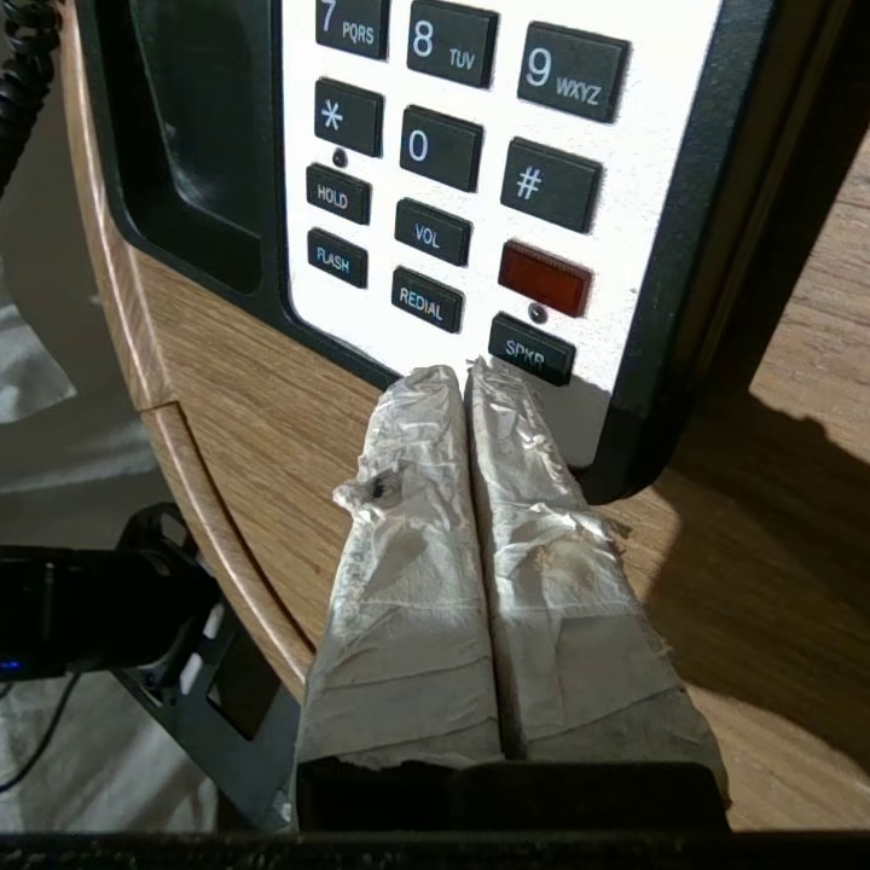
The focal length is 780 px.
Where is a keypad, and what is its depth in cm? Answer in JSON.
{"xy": [464, 180], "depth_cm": 12.1}
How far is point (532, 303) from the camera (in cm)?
12.3
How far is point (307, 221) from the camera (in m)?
0.149
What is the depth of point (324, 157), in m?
0.138
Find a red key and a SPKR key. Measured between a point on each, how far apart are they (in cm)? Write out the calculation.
Red key: at (545, 277), depth ≈ 11.9 cm
SPKR key: at (532, 347), depth ≈ 12.7 cm
Difference in the image plane ≈ 1.0 cm
Depth difference = 12.7 - 11.9 = 0.8 cm
Distance = √(difference in the image plane² + depth difference²) = √(1.0² + 0.8²) = 1.3 cm
